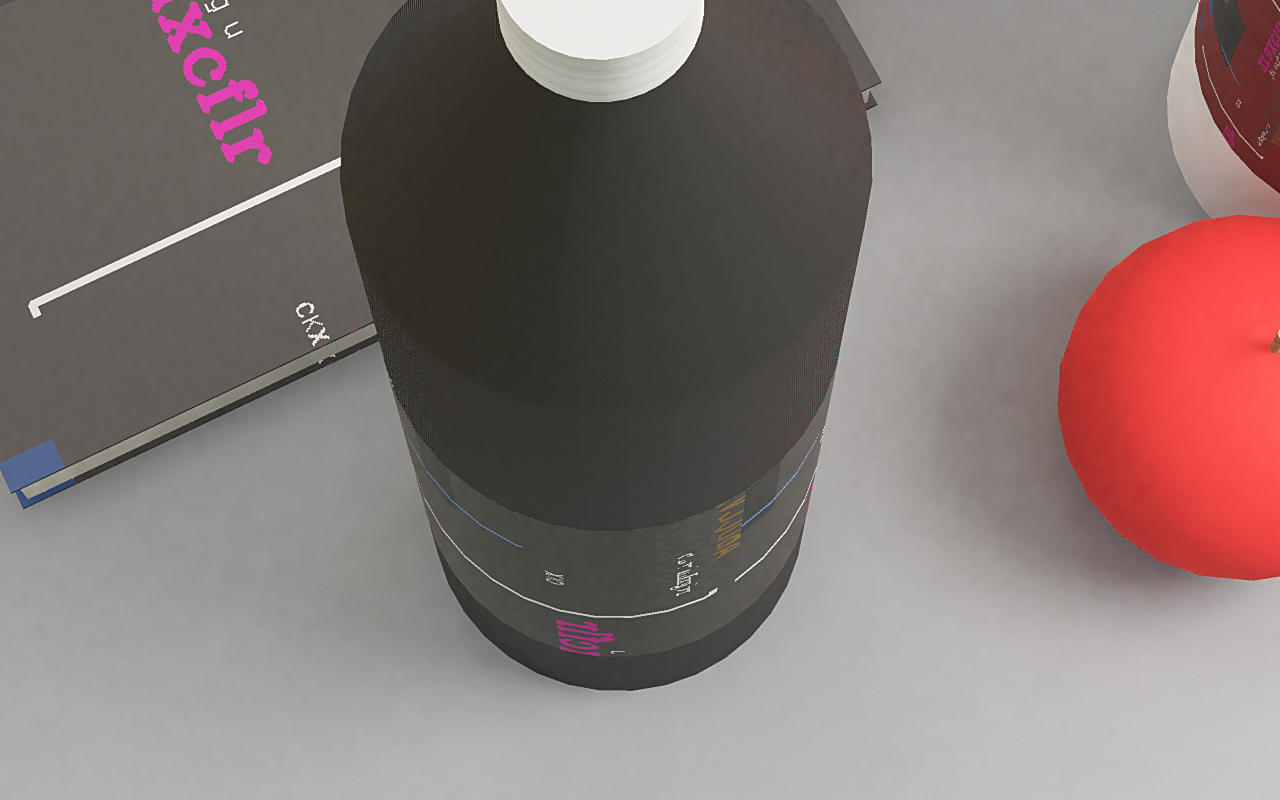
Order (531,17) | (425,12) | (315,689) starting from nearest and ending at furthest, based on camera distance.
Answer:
(531,17), (425,12), (315,689)

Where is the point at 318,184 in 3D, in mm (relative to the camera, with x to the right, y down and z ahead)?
(-77, -52, 741)

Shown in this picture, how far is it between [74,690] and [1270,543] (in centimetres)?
27.6

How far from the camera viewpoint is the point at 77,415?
2.379ft

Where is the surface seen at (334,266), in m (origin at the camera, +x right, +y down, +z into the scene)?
(-0.072, -0.032, 0.735)

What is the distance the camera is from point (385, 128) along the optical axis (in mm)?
495

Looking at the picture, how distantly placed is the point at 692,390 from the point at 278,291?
25.5cm

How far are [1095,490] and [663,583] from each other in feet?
0.40

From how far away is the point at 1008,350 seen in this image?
74.5 cm

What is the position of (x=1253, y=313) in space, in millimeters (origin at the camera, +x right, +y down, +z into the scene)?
(132, -19, 669)

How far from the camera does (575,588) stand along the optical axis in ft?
2.04

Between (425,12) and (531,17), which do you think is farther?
(425,12)

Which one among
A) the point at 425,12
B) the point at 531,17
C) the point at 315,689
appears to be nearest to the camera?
the point at 531,17

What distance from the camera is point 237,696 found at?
2.369 feet

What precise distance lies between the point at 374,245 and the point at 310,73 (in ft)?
0.84

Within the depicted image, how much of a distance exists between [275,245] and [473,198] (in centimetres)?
26.8

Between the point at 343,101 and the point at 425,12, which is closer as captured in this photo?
the point at 425,12

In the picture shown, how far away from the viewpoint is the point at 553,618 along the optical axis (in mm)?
655

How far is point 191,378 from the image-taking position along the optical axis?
72.8 centimetres

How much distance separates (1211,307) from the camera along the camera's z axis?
67.0 cm

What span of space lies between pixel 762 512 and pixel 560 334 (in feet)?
0.42

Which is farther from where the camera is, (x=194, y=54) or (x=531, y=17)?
(x=194, y=54)

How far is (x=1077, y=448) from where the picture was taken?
69.3 centimetres
